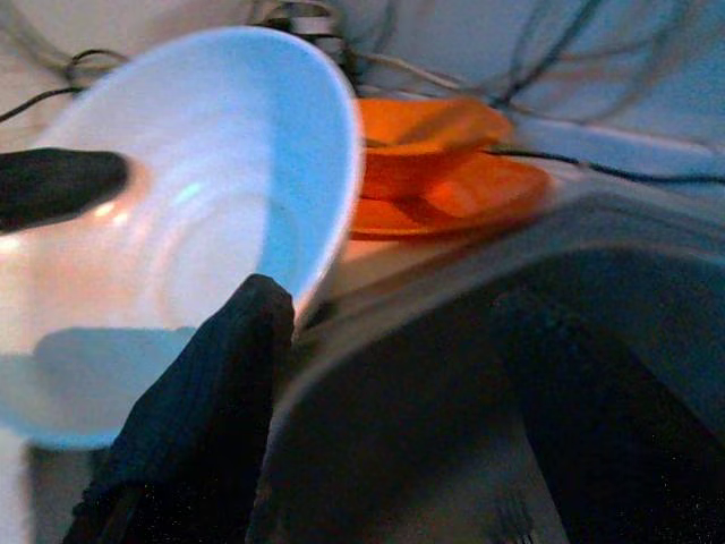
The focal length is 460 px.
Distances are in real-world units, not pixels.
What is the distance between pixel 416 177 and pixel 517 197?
0.265 feet

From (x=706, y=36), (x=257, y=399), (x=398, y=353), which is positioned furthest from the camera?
(x=706, y=36)

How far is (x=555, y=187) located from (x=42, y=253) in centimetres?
37.3

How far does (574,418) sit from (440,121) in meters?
0.395

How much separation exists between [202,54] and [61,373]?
0.467ft

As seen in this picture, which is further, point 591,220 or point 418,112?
point 418,112

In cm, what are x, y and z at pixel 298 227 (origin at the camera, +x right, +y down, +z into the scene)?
(-2.7, -1.6, 19.1)

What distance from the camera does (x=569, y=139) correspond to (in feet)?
1.437

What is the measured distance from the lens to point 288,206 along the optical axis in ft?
0.648

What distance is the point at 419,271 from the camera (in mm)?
287

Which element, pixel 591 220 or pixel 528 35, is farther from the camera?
pixel 528 35

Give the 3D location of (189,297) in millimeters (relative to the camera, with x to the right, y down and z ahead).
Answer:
(-76, 14, 200)

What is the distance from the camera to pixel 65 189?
0.633 feet

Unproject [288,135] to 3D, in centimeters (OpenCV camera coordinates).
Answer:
(-3.1, -5.5, 19.3)

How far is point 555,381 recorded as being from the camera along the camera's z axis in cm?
7.8

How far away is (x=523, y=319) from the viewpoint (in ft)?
0.293

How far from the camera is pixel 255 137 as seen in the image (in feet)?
0.672

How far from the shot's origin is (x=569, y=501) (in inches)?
2.85

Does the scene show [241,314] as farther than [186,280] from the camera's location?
No

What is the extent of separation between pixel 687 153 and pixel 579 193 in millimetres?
91

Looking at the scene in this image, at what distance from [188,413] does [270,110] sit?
161mm

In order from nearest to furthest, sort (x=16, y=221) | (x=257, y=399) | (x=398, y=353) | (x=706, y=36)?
1. (x=257, y=399)
2. (x=16, y=221)
3. (x=398, y=353)
4. (x=706, y=36)

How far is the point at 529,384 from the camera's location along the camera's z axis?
86 mm
